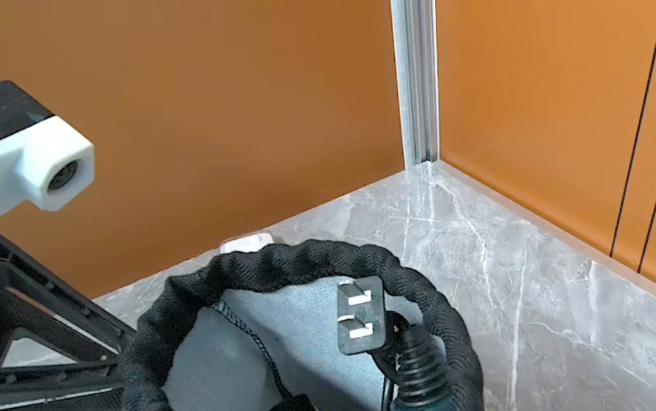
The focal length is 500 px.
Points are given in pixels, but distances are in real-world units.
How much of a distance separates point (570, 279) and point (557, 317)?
0.188 ft

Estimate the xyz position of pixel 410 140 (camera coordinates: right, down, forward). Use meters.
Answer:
(0.129, -0.090, 0.769)

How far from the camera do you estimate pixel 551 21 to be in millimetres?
514

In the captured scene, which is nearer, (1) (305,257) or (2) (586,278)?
(1) (305,257)

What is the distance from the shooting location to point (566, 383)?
37.2 cm

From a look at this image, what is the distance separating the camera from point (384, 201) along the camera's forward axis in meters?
0.659

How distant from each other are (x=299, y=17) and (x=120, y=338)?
19.69 inches

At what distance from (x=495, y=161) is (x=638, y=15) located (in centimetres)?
26.4

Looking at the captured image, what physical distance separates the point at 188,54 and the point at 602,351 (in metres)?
0.512

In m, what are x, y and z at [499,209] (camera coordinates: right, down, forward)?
(0.215, 0.003, 0.600)

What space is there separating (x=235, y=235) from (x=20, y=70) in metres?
0.261

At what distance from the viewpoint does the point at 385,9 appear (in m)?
0.691

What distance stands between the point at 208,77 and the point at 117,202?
164 mm

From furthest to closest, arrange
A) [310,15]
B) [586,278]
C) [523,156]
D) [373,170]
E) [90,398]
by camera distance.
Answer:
[373,170] > [310,15] > [523,156] > [586,278] > [90,398]

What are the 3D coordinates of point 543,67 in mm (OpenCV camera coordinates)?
(240, -143, 541)

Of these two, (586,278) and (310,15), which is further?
(310,15)

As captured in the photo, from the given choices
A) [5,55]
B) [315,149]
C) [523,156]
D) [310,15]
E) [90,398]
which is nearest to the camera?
[90,398]

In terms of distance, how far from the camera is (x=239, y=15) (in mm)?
619

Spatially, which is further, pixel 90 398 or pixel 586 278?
pixel 586 278

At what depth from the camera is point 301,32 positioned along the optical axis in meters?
0.654

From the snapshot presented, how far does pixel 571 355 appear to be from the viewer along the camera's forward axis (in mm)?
394

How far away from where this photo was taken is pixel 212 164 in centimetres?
66.0

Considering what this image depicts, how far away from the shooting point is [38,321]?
24.3cm
